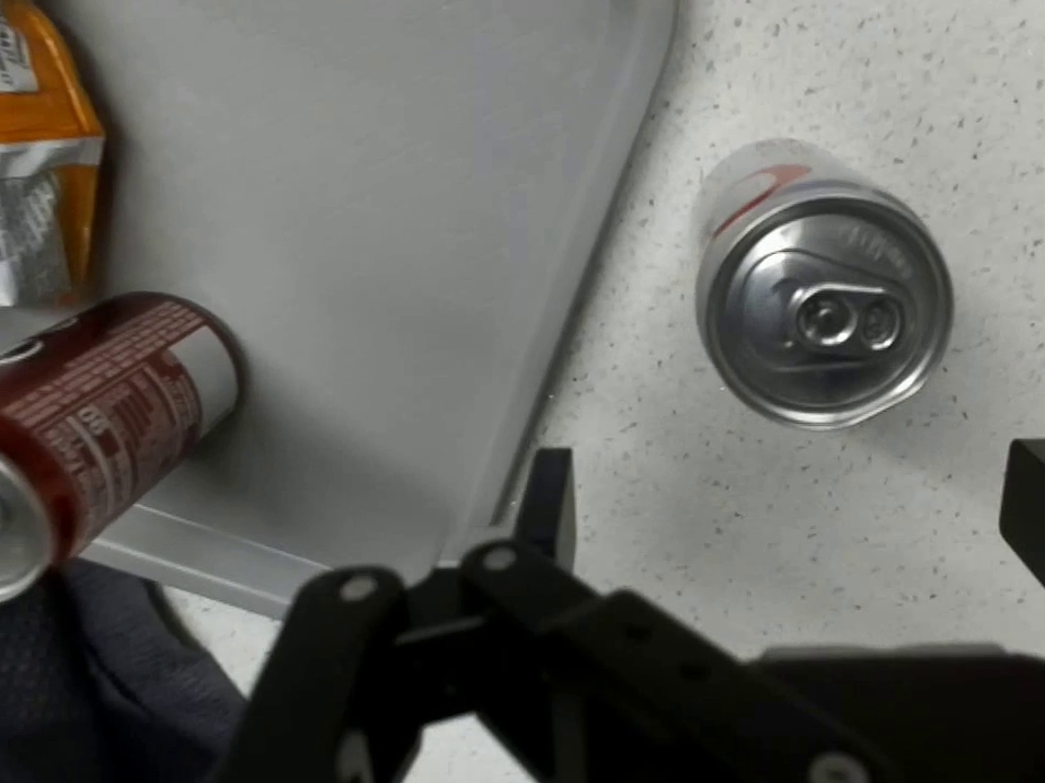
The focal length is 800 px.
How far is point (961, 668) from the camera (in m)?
0.09
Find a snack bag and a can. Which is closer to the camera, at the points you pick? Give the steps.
Snack bag: pixel (15, 127), depth ≈ 22.6 cm
Can: pixel (824, 288), depth ≈ 17.4 cm
Depths: 17.4 < 22.6
Closer to the camera: can
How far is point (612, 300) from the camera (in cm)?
28.4
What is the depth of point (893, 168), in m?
0.26
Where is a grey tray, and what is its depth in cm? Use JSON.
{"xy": [366, 146], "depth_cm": 26.3}
